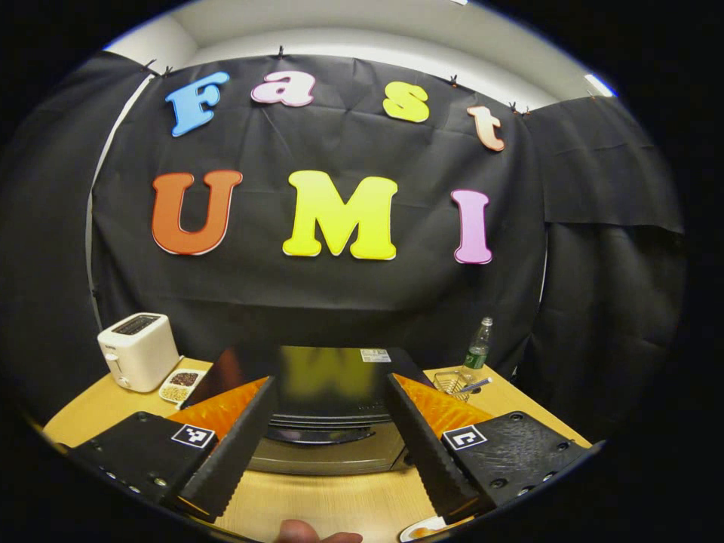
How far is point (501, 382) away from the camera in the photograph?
482 mm

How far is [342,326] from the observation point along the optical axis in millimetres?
639

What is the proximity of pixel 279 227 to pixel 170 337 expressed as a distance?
0.438 metres

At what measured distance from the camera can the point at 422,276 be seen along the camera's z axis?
687 mm

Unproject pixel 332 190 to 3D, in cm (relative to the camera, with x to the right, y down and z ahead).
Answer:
(-7.9, -25.8, 63.7)

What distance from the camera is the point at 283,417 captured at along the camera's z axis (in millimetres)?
182

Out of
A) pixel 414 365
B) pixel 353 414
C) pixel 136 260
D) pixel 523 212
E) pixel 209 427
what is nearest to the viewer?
pixel 209 427

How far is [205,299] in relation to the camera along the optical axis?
549 millimetres

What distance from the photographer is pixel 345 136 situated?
630 millimetres

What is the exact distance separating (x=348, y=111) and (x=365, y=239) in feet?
1.624

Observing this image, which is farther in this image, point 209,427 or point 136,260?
point 136,260

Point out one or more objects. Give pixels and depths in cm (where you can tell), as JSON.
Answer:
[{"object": "wire basket", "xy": [453, 382]}, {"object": "green-labelled bottle", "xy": [478, 345], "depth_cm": 50.7}, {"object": "white plate", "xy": [432, 525]}, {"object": "closed electric oven", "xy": [325, 412], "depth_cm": 20.1}, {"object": "white toaster", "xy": [137, 351]}]

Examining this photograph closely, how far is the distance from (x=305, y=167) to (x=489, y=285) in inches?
28.25

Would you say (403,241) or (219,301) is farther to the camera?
(403,241)

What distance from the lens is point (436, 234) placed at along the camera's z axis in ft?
2.277

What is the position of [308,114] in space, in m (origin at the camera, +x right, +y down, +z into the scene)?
(-0.152, -0.567, 0.595)

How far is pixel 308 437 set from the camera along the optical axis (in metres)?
0.174

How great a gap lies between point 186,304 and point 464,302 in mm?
831
